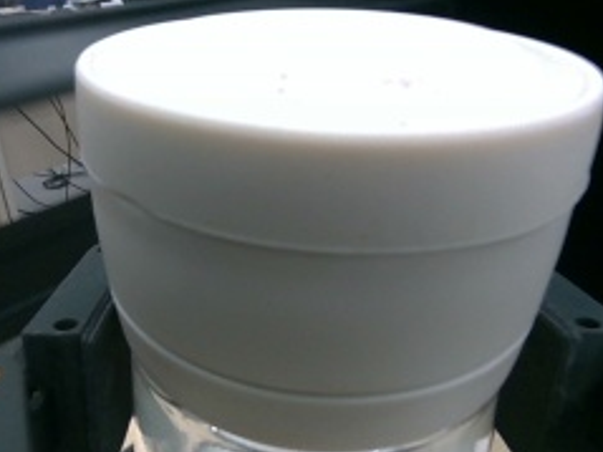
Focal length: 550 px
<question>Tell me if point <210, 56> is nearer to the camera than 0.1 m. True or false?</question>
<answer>True</answer>
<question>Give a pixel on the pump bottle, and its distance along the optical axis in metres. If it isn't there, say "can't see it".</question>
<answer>can't see it</answer>
